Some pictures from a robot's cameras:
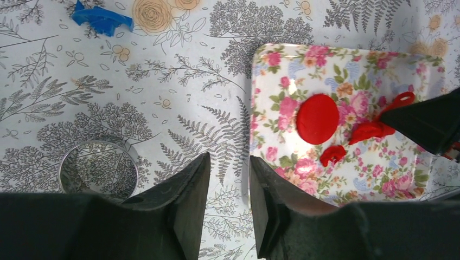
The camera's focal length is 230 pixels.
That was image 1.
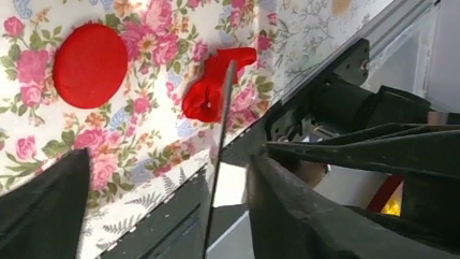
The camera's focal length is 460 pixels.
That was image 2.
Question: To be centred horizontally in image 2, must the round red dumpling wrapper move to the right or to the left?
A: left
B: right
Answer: B

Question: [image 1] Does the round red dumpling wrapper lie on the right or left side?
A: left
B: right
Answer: B

